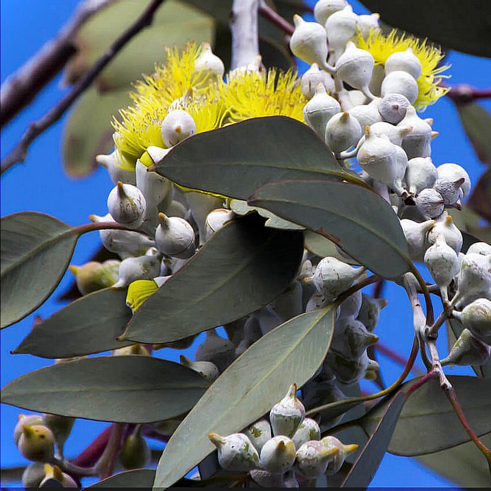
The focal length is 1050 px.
The narrow pointed leaf seen at (x=251, y=158) and the gum nut seen at (x=287, y=414) sit about 4 inches from each other.
